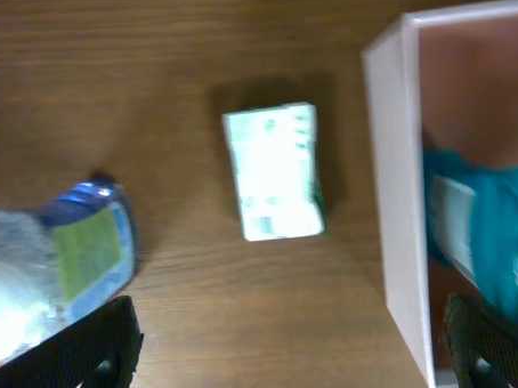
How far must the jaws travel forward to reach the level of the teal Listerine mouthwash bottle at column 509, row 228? Approximately 0.052 meters.
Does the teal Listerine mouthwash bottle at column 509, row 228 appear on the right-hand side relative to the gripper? yep
